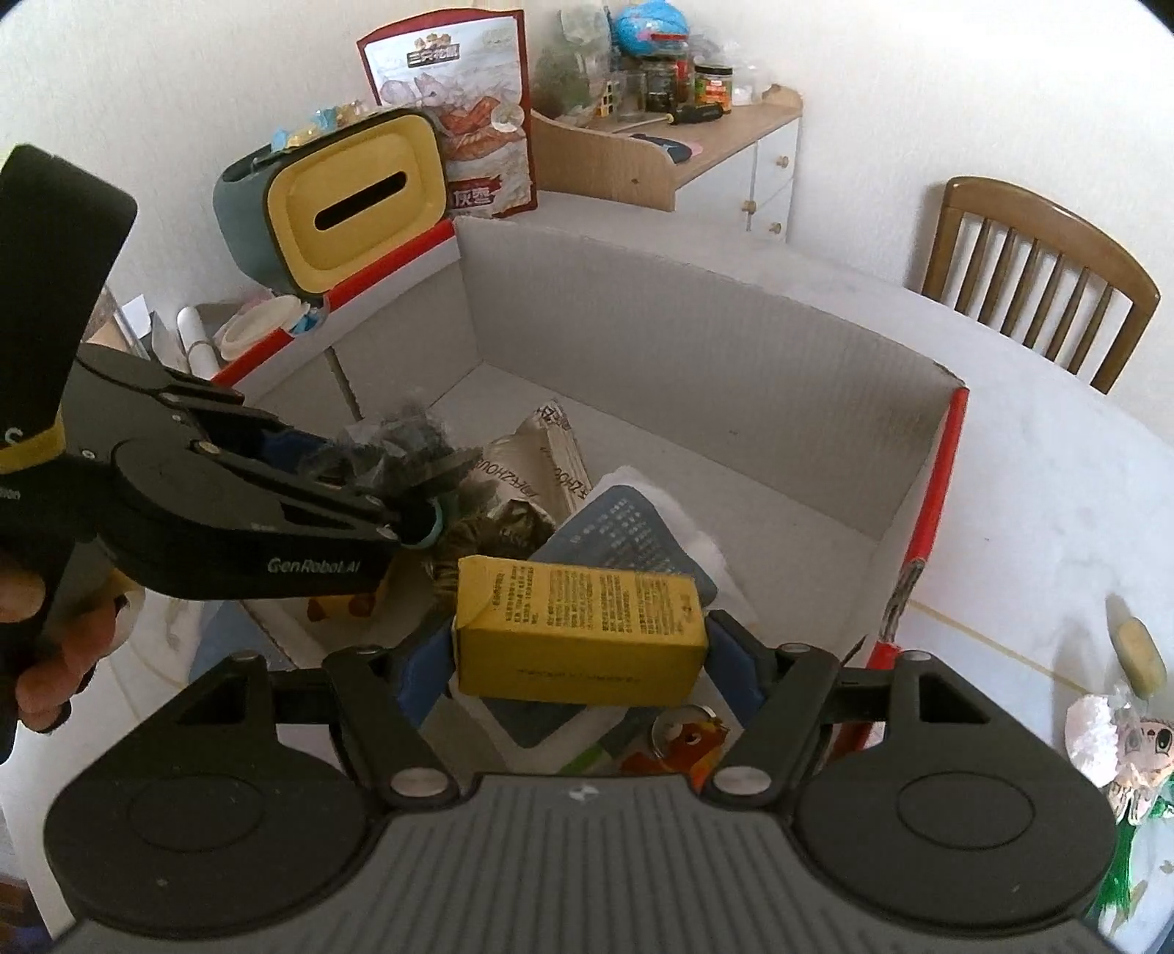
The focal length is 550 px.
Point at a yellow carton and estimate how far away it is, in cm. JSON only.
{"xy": [580, 624], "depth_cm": 12.8}
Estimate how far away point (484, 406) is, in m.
0.330
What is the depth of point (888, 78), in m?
0.655
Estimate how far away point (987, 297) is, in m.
0.746
